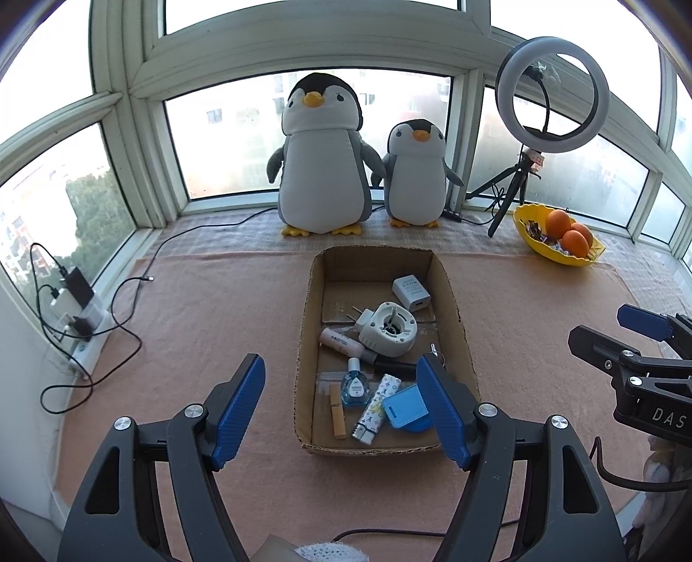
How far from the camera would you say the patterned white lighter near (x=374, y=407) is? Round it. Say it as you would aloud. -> twenty-five centimetres
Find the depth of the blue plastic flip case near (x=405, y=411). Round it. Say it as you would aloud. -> twenty-four centimetres
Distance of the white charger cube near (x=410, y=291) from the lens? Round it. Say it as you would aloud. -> thirty-five centimetres
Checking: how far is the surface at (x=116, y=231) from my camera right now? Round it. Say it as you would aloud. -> forty-four centimetres
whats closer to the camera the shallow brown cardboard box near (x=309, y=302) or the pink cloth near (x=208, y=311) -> the shallow brown cardboard box
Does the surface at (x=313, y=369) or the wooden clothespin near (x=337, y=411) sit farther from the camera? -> the surface at (x=313, y=369)
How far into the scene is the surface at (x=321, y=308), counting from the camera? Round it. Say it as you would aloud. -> thirty-six centimetres
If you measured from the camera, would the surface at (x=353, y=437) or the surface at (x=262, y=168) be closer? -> the surface at (x=353, y=437)
